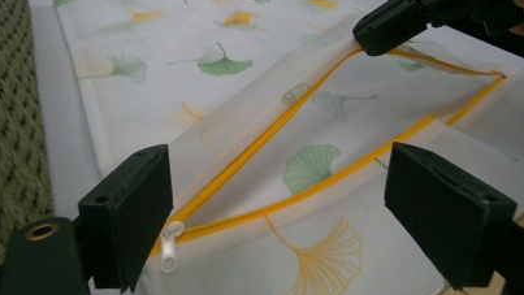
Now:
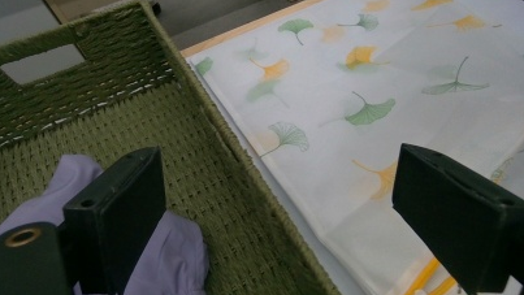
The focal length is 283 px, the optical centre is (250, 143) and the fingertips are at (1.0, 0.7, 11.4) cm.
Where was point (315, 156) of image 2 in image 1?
[145, 89]
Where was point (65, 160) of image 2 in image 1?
out of view
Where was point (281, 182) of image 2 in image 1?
[86, 104]
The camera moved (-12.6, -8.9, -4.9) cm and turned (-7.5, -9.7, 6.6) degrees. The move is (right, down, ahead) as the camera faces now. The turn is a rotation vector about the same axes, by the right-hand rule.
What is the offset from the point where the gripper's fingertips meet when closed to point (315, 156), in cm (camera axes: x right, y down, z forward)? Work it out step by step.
Match in image 1: (145, 89)
Lens distortion: small
Without the rotation = (145, 89) rotated by (7.5, 9.7, -6.6) degrees = (187, 63)
Parallax in x = 187 - 315 = -128 px
Pixels from centre = 187 - 250 = -63 px
Depth = (focal length × move right - pixels from centre × move ahead) / parallax = (283 × (-12.6) - (-63) × (-4.9)) / (-128) = (-3565.8 - 308.7) / (-128) = -3874.5 / (-128) = 30.3 cm
Right of the camera = (x - centre x) × depth / focal length = (315 - 250) × 30.3 / 283 = 7.0 cm
Down from the camera = (y - centre y) × depth / focal length = (156 - 143) × 30.3 / 283 = 1.4 cm
From the fingertips = (right, down, depth) - fingertips = (7.0, 1.4, 30.3) - (1.0, 0.7, 11.4) = (6.0, 0.7, 18.9) cm
Between the fingers? no
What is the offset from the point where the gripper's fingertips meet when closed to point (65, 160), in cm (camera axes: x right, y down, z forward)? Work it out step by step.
Match in image 1: out of view, so can't triangulate
Estimated depth ≈ 24.3 cm
Right of the camera = (x - centre x) × depth / focal length = (65 - 250) × 24.3 / 283 = -15.9 cm
Down from the camera = (y - centre y) × depth / focal length = (160 - 143) × 24.3 / 283 = 1.5 cm
From the fingertips = (right, down, depth) - fingertips = (-15.9, 1.5, 24.3) - (1.0, 0.7, 11.4) = (-16.9, 0.8, 12.9) cm
Between the fingers? no
